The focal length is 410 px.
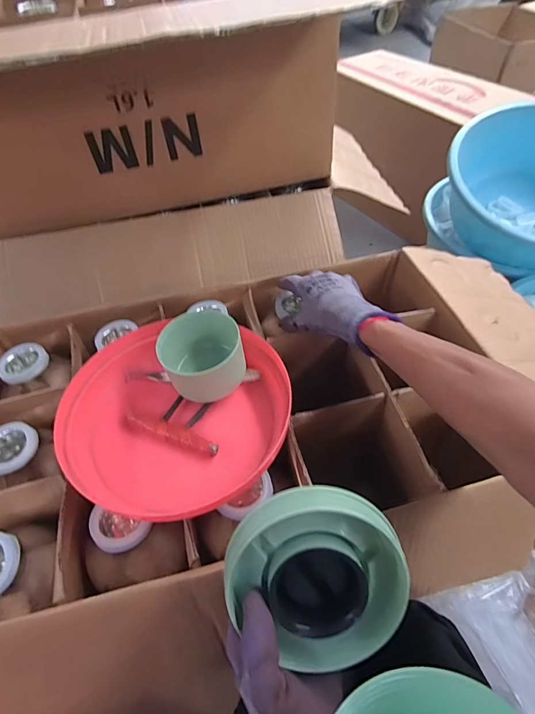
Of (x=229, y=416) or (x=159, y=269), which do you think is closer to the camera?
(x=229, y=416)

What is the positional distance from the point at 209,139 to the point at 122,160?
135 millimetres

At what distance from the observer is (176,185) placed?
25.98 inches

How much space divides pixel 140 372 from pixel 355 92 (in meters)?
1.270

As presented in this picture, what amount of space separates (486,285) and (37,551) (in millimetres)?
646

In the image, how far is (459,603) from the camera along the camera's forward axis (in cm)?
49.4

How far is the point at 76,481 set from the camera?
14.27 inches

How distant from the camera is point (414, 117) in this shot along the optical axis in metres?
1.239

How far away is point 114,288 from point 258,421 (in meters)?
0.362

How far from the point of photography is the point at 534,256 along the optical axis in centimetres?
73.8

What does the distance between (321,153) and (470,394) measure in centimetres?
52.2

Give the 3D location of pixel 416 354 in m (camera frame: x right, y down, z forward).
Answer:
(0.132, -0.002, 0.359)

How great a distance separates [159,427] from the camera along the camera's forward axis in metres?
0.423

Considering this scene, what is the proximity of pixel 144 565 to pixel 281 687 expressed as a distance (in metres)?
0.183

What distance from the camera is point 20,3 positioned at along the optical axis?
579 mm

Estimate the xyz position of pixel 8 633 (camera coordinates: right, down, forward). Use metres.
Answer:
(-0.219, 0.233, 0.344)

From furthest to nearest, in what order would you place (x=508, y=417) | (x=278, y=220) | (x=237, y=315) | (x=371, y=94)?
1. (x=371, y=94)
2. (x=278, y=220)
3. (x=237, y=315)
4. (x=508, y=417)

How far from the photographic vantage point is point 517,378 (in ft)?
0.985

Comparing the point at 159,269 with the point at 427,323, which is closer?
the point at 427,323

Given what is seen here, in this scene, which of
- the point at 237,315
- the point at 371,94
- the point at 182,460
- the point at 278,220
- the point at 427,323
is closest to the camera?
the point at 182,460

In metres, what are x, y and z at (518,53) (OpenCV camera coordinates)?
(1.098, -1.327, 1.780)

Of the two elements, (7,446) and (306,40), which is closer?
(7,446)

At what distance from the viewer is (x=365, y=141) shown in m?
1.383
